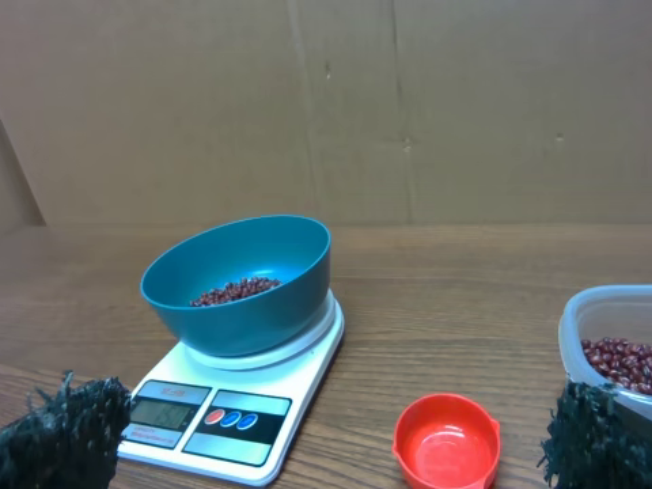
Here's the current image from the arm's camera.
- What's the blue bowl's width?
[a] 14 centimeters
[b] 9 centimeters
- a
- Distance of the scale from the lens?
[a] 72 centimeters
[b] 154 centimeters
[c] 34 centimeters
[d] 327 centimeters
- c
